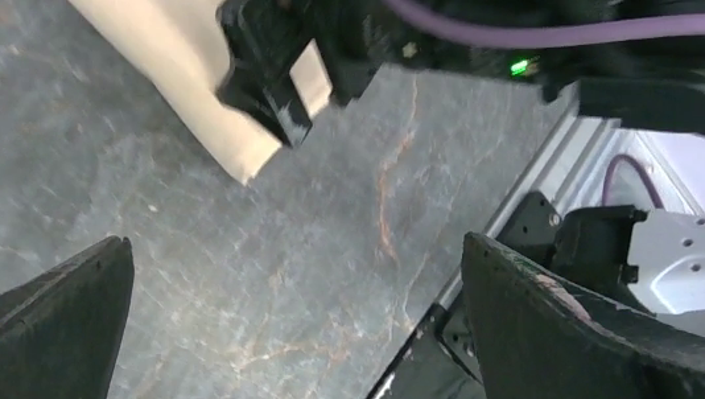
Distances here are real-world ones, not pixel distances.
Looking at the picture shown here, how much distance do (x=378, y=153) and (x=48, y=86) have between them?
0.273 meters

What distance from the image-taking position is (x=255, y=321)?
0.426 m

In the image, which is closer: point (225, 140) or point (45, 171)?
point (45, 171)

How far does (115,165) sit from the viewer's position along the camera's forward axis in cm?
38.9

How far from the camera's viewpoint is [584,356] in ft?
0.289

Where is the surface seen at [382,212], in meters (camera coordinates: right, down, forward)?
(0.025, 0.010, 0.503)

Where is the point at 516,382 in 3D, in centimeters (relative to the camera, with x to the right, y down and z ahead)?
(3.1, 3.5, 11.5)

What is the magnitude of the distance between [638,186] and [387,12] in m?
0.536

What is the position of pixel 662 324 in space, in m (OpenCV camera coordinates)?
(0.047, 0.019, 0.092)

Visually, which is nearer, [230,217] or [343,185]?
[230,217]

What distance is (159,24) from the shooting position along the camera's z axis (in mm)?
391

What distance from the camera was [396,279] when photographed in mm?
499

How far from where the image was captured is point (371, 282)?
486mm

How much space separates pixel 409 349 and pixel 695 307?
0.686ft

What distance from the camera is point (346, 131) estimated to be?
49.8 cm

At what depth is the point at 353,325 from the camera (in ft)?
1.538

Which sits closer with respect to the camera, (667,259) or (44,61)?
(44,61)

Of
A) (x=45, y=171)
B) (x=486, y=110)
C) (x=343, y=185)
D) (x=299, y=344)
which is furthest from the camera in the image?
(x=486, y=110)

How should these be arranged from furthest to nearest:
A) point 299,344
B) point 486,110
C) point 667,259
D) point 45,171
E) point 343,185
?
point 486,110 > point 343,185 > point 299,344 > point 667,259 > point 45,171

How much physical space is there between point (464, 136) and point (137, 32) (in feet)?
1.060

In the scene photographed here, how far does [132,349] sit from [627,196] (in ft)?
1.866

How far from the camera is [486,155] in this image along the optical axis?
0.583 m

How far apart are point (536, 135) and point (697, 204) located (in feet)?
0.922
